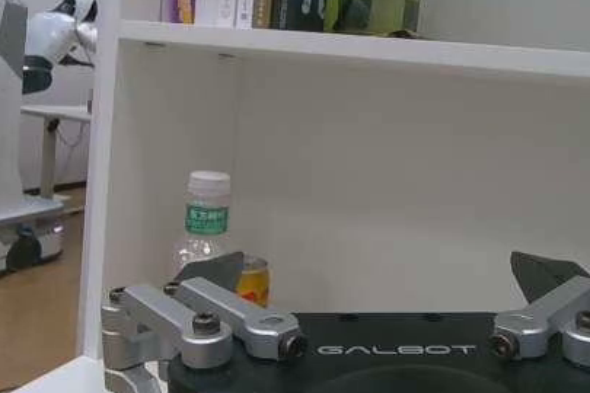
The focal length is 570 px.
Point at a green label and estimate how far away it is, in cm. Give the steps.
Position in the image: (203, 219)
Endpoints: (185, 218), (226, 222)
Apparent span = √((226 - 185)² + (222 - 218)²) = 41 px
Real span ≈ 3.8 cm
Distance from the camera = focal length · real span / apparent span = 570 · 3.8 / 41 = 52.8 cm
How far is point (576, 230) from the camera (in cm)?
63.1
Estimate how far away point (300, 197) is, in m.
0.74
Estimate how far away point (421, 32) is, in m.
0.69
